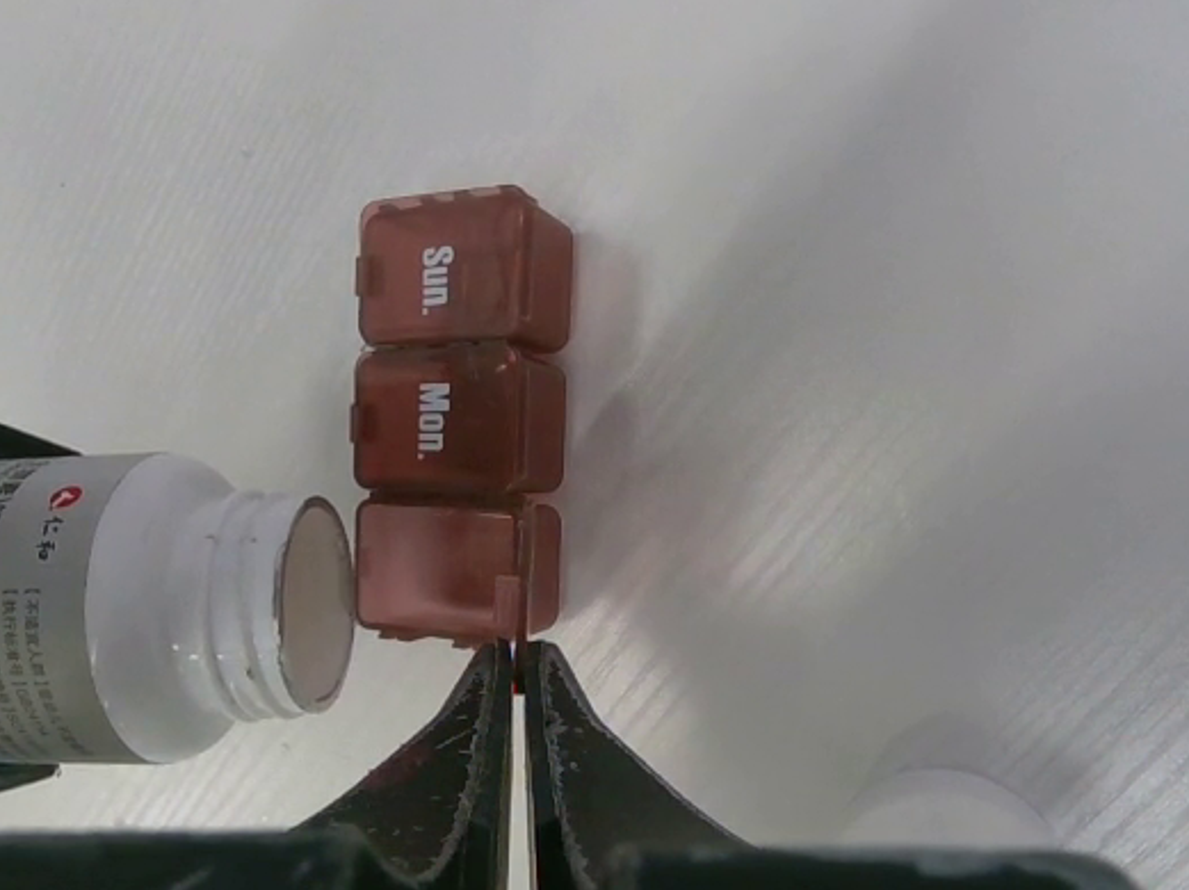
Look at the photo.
Operator: How wide do my fingers need to spread to hold the dark red-brown plastic three-cell strip?
Robot: 4.3 cm
Operator: Work out how long the dark red-brown plastic three-cell strip is.
Robot: 8.5 cm
Operator: Estimate the camera's range to the dark red-brown plastic three-cell strip.
Robot: 16.7 cm
